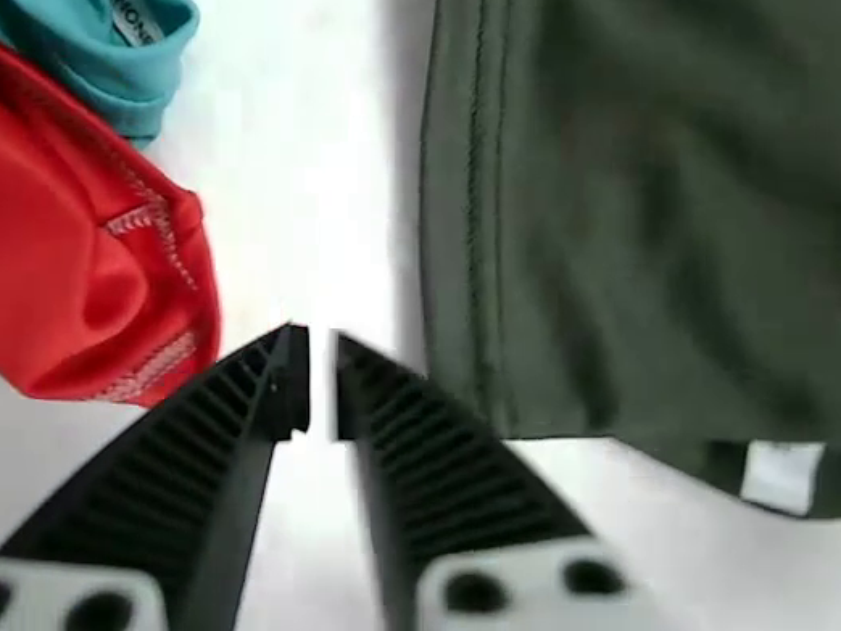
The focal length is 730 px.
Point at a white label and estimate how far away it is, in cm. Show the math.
Position in the image: (780, 469)
Endpoints: (746, 465), (814, 480)
Size in the image = sqrt((814 - 746)^2 + (480 - 465)^2) = 70 px
True size ≈ 1.9 cm
Distance = focal length * true size / size in the image = 730 * 1.9 / 70 = 19.8 cm
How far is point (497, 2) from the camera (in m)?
0.16
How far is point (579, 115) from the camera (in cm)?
17.0
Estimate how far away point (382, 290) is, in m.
0.18
